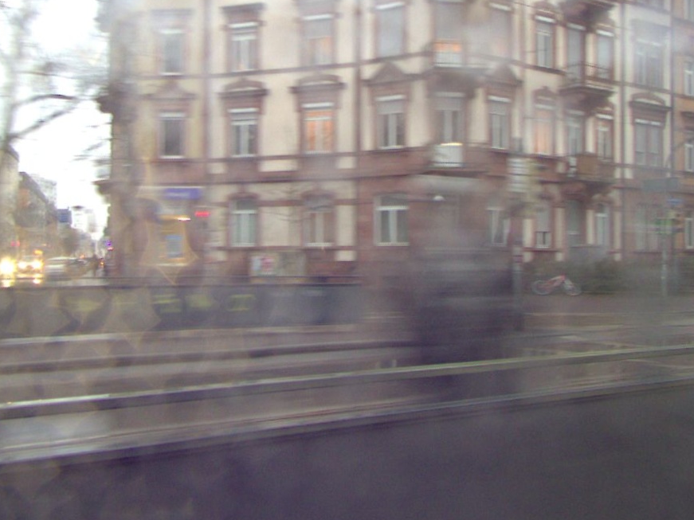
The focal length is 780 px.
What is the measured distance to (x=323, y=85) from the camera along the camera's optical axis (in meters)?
32.9

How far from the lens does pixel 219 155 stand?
33.9m

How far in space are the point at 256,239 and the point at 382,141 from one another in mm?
6648

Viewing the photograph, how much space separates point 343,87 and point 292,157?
11.4 ft

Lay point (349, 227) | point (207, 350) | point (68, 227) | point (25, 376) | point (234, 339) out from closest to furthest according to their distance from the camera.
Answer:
point (25, 376) < point (207, 350) < point (234, 339) < point (68, 227) < point (349, 227)

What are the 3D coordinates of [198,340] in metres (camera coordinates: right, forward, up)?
(-2.16, 11.17, -1.12)

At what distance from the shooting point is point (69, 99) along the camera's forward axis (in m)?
19.4

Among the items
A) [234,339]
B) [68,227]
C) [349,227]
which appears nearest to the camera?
[234,339]

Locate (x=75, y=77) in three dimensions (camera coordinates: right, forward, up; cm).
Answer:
(-695, 1926, 450)

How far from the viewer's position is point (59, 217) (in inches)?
1389

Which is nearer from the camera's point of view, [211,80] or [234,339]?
[234,339]

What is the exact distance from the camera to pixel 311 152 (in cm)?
3311

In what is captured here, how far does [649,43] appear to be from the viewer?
380 centimetres

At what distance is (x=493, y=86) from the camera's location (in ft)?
107

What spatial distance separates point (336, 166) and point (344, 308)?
18702 mm

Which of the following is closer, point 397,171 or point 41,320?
point 41,320

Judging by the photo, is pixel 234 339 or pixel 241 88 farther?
pixel 241 88

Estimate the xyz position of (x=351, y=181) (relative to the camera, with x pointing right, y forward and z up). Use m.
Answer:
(0.11, 32.63, 3.10)

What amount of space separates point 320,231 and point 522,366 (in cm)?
3040

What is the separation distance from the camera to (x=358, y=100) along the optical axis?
1274 inches

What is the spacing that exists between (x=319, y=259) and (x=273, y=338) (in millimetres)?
21236

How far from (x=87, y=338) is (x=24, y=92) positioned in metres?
11.4

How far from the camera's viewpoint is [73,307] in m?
11.6
